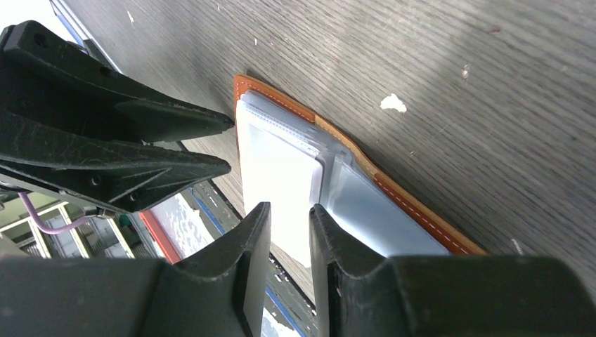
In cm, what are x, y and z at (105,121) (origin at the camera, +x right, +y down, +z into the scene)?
(-12.5, -3.3, 19.9)

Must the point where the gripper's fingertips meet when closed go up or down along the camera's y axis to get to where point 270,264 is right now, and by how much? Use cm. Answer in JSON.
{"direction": "down", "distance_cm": 6.6}

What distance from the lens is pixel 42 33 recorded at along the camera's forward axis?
162 millimetres

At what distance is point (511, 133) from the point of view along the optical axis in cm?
8.6

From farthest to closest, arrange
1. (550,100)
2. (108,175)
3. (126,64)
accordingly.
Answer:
(126,64) > (108,175) > (550,100)

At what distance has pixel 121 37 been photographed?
328 millimetres

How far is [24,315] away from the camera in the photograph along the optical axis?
0.03 meters

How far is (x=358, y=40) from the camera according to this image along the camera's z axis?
0.11 meters

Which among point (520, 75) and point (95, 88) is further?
point (95, 88)

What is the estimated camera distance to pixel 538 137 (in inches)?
3.21

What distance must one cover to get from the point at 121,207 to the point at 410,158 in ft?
0.59

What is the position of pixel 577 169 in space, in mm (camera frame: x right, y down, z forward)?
(73, -1, 78)

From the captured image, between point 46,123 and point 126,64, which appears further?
point 126,64

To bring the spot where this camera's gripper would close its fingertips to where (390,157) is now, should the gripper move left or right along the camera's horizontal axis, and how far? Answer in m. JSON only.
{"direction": "right", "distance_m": 0.042}

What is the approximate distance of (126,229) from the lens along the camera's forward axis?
3.82m

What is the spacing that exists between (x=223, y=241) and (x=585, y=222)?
0.10 meters

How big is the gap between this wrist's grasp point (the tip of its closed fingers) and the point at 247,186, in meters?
0.04

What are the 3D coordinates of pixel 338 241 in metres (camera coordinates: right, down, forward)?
(0.013, 0.021, 0.093)

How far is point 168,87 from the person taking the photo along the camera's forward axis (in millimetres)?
284

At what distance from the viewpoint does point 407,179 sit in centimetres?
12.1

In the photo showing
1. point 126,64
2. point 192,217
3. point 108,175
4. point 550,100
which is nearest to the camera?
point 550,100

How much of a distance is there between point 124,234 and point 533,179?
14.324ft

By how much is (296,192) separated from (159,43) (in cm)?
19.3

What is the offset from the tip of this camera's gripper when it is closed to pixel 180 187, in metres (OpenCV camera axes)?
(-0.075, -0.008, 0.058)

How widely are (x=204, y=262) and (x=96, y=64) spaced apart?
16.6 cm

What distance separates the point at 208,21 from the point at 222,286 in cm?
17.4

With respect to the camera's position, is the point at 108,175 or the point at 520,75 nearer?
the point at 520,75
